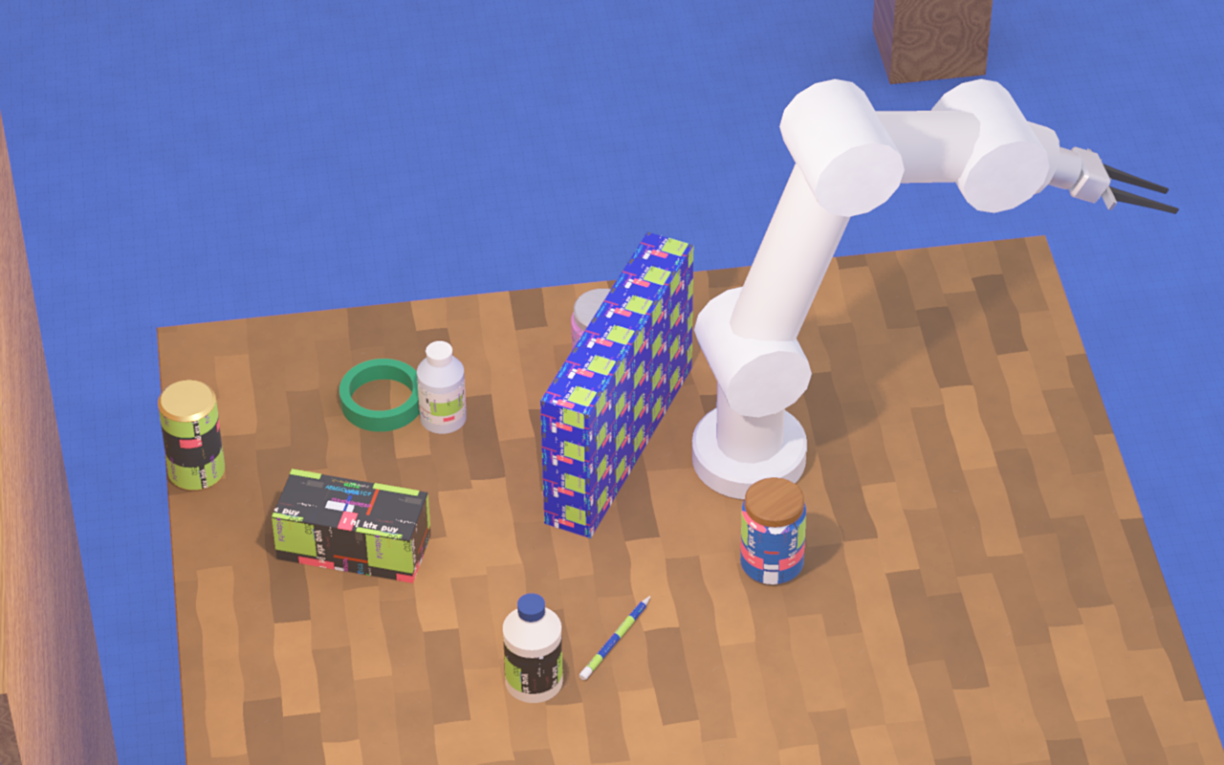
For this image, determine the depth of the jar near <773, 531>. Report lengths in m. -> about 3.67 metres
How far off is point <408, 417> from the box near <617, 384> in m? -> about 0.32 metres
How far from the camera would you say the box near <617, 384> is in m? -> about 3.71 metres
Depth of the pen near <614, 639> from the viewer in m? -> about 3.67 metres
Out of point <587, 267> and point <187, 399>, which one is the farther away? -> point <587, 267>
